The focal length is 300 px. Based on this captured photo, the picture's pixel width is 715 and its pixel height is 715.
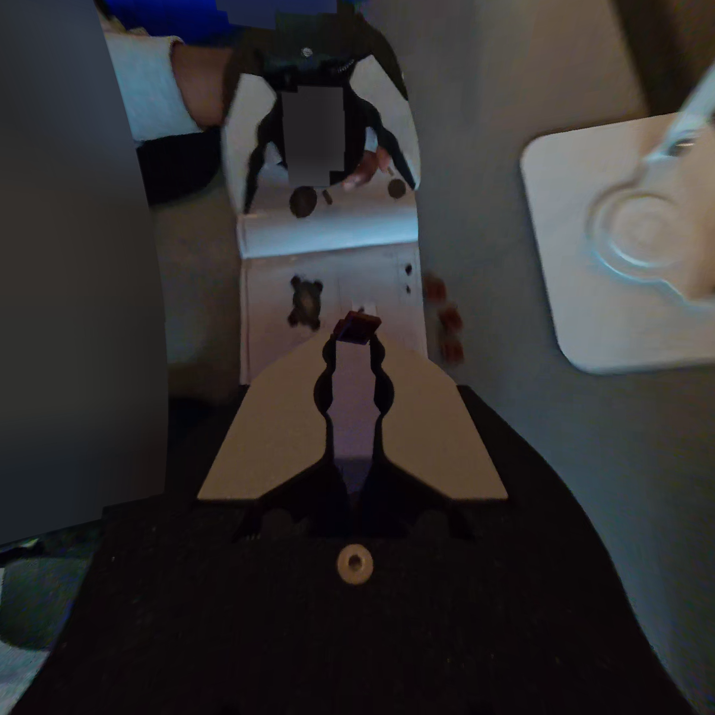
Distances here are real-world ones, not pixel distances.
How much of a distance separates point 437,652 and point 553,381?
10.42 inches

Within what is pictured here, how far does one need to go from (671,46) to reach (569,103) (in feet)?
0.359

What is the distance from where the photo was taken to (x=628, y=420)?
24.3cm

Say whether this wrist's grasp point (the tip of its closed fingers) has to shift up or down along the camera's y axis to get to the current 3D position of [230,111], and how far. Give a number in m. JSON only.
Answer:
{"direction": "up", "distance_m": 0.154}

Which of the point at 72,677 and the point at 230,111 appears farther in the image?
the point at 230,111

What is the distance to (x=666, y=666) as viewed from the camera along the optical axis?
21.5 centimetres

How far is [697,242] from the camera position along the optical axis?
25.0cm

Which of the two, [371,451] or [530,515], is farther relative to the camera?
[371,451]

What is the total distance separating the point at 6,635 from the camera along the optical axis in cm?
34.3

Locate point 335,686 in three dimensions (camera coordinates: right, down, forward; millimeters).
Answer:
(-3, 42, 38)

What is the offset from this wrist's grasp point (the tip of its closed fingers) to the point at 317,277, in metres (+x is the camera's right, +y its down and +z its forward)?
(-0.038, -0.068, 0.149)

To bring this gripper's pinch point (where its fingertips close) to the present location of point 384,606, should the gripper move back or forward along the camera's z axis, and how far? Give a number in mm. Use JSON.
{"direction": "back", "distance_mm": 99}

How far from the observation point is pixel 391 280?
284mm

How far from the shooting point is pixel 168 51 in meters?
0.266

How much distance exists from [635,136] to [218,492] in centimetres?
42.2

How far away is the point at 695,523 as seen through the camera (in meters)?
0.227

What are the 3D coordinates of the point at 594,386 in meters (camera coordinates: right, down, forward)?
(0.197, 0.024, 0.250)

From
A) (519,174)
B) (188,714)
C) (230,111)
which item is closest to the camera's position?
(188,714)

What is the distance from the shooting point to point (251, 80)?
20.1 cm

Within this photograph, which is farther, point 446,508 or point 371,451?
point 371,451

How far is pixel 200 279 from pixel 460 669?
0.341m

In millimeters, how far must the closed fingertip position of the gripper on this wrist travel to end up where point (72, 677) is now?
122

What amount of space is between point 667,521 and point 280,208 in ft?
1.386

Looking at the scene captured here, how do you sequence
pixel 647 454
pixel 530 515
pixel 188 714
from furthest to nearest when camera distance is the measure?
pixel 647 454 → pixel 530 515 → pixel 188 714

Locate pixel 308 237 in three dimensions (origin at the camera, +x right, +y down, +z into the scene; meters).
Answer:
(-0.048, -0.118, 0.296)

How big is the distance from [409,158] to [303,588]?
23.2cm

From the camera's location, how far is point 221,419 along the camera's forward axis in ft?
0.266
